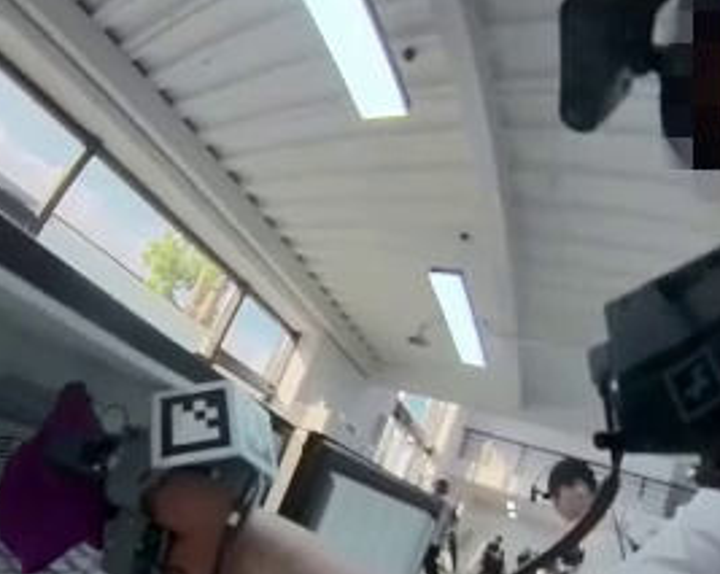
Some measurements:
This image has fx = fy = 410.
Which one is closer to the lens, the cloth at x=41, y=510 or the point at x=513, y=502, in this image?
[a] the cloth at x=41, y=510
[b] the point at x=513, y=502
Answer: [a]
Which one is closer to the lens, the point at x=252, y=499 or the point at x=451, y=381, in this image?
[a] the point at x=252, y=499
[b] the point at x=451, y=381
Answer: [a]
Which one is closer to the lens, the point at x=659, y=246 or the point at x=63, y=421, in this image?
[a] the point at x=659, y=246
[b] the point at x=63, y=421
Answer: [b]
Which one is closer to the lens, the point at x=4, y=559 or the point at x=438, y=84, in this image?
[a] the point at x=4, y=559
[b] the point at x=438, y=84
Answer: [a]
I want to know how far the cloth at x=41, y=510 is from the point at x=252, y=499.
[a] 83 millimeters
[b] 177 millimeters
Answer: [b]
